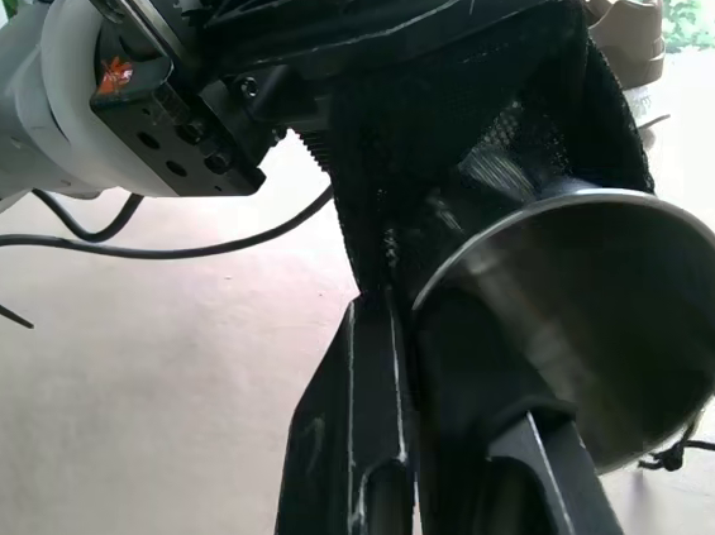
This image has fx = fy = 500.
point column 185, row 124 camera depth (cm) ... 12.0
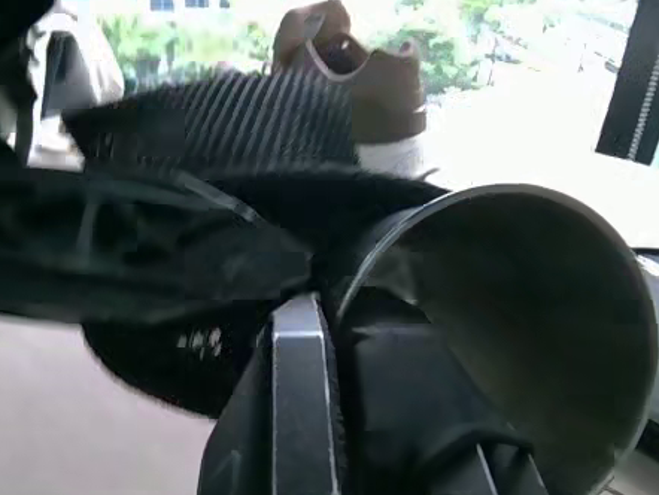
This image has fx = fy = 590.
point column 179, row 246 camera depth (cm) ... 10.2
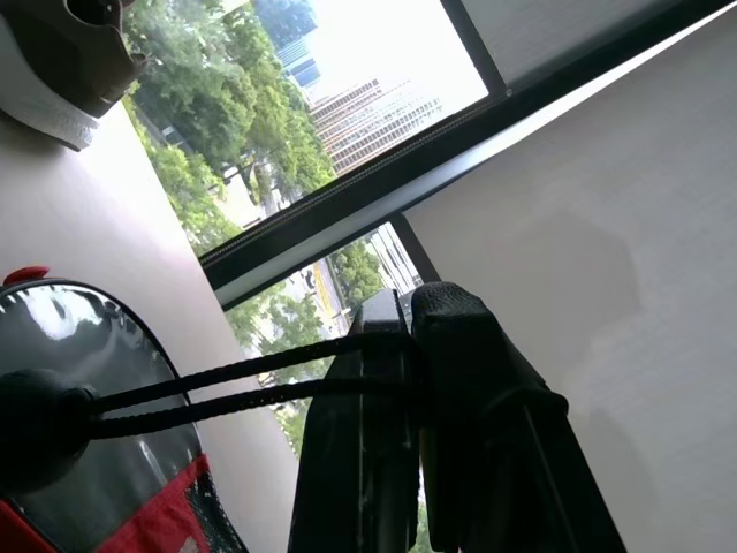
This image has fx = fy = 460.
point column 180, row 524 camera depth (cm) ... 21.5
